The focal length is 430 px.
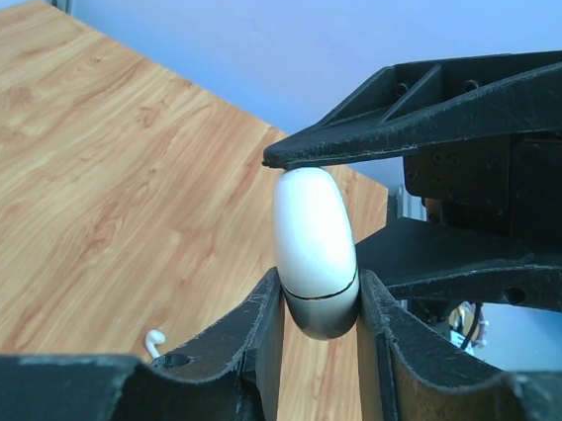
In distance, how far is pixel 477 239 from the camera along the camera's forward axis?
171 mm

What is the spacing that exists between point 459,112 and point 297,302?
76mm

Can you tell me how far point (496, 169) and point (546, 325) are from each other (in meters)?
0.749

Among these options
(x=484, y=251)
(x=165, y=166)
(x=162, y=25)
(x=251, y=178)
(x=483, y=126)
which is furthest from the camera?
(x=162, y=25)

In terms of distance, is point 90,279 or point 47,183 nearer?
point 90,279

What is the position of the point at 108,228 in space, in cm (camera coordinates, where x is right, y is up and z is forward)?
(-19.7, -2.2, 51.6)

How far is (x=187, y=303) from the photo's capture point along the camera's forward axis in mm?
487

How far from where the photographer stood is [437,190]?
18.8cm

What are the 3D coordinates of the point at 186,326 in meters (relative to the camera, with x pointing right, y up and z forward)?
(-0.100, -0.126, 0.469)

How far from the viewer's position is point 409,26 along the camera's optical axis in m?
0.703

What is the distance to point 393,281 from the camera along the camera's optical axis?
151 mm

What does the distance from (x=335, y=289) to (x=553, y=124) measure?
0.086 meters

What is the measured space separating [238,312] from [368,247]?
91 mm

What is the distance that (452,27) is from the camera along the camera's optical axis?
0.687 meters

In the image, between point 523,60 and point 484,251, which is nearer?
point 523,60

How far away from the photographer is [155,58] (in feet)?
2.771

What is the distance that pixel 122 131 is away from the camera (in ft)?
2.099

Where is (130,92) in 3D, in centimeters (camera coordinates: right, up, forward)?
(-23.6, 18.7, 71.2)

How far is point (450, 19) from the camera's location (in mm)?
681

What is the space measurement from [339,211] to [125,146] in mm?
560

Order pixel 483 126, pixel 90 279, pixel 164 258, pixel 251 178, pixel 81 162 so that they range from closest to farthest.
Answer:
1. pixel 483 126
2. pixel 90 279
3. pixel 164 258
4. pixel 81 162
5. pixel 251 178

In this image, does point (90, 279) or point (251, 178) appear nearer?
point (90, 279)

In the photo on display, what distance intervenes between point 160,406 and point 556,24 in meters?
0.820
